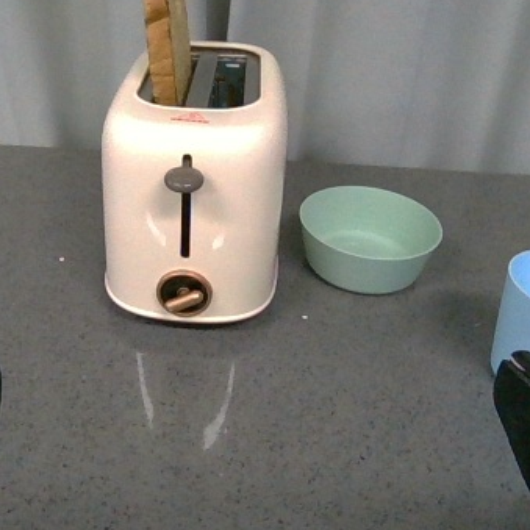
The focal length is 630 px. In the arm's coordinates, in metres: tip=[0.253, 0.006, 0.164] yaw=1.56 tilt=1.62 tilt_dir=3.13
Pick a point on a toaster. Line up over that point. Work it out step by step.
Toaster: at (193, 171)
Where the gripper would land: below the image
Gap right in the image: about 0.000 m
Gap up in the image: about 0.278 m
Image right, in the arm's axes = (cos(yaw), sin(yaw)) = (cos(1.56), sin(1.56)) = (0.011, 1.000)
Image up, in the arm's axes = (-sin(yaw), cos(yaw)) = (-1.000, 0.011)
Move = gap right * image right + gap up * image up = 0.000 * (0.011, 1.000) + 0.278 * (-1.000, 0.011) = (-0.278, 0.003) m
New position = tip + move = (0.253, 0.006) + (-0.278, 0.003) = (-0.025, 0.009) m
Length of the move = sqrt((-0.278)^2 + 0.003^2) = 0.278 m
Lined up before the move (within 0.02 m)? 0.278 >= 0.02, so no
